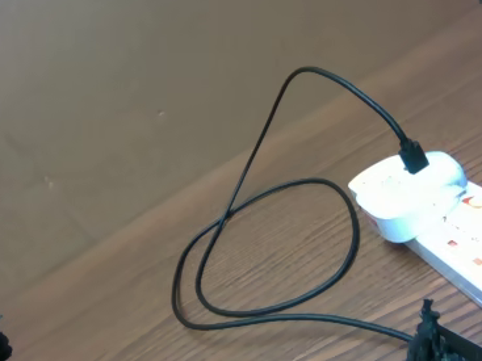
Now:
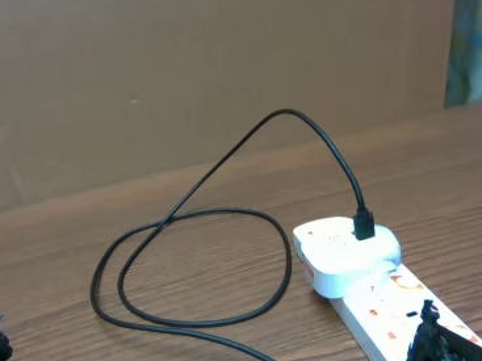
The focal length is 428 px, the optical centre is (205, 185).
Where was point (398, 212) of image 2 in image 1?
[457, 129]
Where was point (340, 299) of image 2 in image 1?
[414, 240]
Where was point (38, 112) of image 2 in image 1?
[80, 155]
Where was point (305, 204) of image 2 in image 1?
[356, 155]
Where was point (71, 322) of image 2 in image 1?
[163, 338]
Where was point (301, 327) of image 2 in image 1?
[383, 280]
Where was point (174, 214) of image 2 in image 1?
[231, 208]
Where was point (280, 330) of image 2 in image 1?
[362, 289]
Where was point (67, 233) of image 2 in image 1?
[140, 256]
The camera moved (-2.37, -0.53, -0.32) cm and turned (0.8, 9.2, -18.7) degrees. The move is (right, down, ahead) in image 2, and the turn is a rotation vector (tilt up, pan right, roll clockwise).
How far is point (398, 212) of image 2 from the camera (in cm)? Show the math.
Same point in image 1: (457, 129)
Lens distortion: small
Without the rotation = (457, 129) rotated by (-0.8, -9.2, 18.7) degrees = (376, 206)
Shift in x = 376 - 398 = -22 px
Pixels from centre = 376 - 205 = 171 px
Depth = (focal length * move right - pixels from centre * move ahead) / shift = (428 * (-2.37) - 171 * (-0.32)) / (-22) = (-1014.36 - (-54.72)) / (-22) = -959.64 / (-22) = 43.6 cm
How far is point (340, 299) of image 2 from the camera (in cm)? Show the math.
Same point in image 1: (414, 240)
Lens distortion: small
Without the rotation = (414, 240) rotated by (-0.8, -9.2, 18.7) degrees = (309, 293)
Shift in x = 309 - 340 = -31 px
Pixels from centre = 309 - 205 = 104 px
Depth = (focal length * move right - pixels from centre * move ahead) / shift = (428 * (-2.37) - 104 * (-0.32)) / (-31) = (-1014.36 - (-33.28)) / (-31) = -981.08 / (-31) = 31.6 cm
